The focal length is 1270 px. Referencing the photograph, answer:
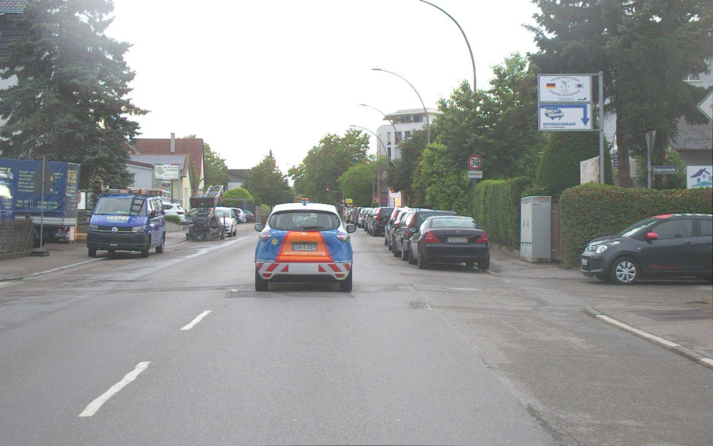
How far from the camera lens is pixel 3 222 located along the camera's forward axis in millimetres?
34277

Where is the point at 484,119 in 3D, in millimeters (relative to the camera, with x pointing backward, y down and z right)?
(-50050, -3876, 5131)

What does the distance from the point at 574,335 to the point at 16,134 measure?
39.3 m

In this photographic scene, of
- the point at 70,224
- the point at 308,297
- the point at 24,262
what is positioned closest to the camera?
the point at 308,297

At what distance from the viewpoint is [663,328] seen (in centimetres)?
1618

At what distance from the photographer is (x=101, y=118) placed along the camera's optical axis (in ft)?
167

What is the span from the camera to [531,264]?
1281 inches

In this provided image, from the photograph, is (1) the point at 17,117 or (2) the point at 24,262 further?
(1) the point at 17,117

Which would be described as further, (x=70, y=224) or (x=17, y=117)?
(x=17, y=117)

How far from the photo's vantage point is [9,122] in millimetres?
60865

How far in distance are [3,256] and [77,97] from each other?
711 inches

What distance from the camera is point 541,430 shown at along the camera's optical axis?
869 centimetres

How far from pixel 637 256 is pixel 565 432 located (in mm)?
17731

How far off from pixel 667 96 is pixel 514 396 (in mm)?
21729

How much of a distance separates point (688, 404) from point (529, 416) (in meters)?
1.74

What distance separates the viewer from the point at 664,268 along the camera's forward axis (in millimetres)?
25886

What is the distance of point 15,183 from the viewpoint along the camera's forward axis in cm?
3824

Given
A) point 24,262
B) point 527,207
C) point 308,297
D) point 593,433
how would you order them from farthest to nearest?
point 527,207
point 24,262
point 308,297
point 593,433

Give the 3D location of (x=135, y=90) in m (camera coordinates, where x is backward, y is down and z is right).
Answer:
(-52.42, -5.24, -9.02)

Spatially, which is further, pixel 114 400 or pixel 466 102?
pixel 466 102

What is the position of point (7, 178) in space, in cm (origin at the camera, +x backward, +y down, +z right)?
(-3749, -117, -1023)

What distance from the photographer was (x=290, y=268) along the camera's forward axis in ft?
69.8

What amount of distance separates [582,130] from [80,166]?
19771mm
